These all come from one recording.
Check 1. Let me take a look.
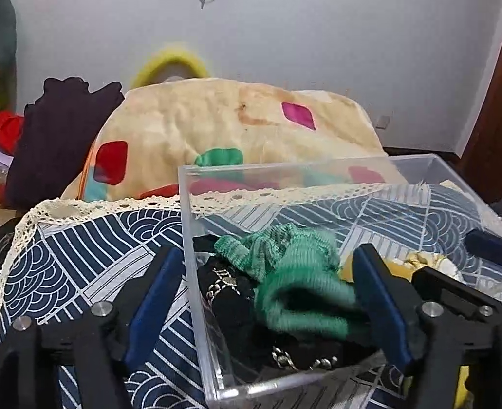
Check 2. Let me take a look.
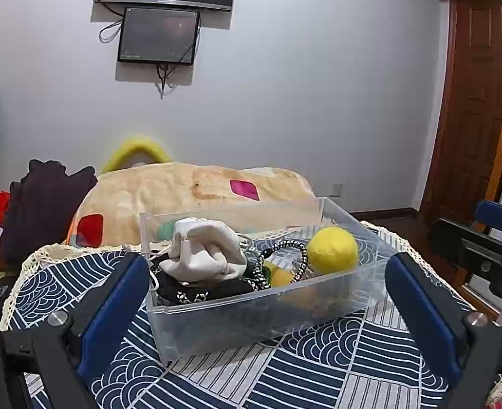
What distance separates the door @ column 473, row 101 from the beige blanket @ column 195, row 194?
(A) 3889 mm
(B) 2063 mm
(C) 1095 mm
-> B
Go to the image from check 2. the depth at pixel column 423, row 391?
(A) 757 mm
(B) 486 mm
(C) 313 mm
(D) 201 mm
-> D
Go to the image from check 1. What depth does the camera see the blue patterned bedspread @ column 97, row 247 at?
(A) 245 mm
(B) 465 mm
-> A
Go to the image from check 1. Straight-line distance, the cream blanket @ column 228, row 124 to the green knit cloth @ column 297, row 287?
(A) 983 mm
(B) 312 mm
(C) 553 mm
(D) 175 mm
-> C
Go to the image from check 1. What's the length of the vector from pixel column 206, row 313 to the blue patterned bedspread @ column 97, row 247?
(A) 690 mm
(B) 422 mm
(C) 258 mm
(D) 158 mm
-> D
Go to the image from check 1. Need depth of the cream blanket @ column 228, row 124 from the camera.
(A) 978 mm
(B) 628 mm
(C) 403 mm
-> B
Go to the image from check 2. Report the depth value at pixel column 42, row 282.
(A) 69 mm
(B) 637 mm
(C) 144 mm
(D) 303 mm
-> D
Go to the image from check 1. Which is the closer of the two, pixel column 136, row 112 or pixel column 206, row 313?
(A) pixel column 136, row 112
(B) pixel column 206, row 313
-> B
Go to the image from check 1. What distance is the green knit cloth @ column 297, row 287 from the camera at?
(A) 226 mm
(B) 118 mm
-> B
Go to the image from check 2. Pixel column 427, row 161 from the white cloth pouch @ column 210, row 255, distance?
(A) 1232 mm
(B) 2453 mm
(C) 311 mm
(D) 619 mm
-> B
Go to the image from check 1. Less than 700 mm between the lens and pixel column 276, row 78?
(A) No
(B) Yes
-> A
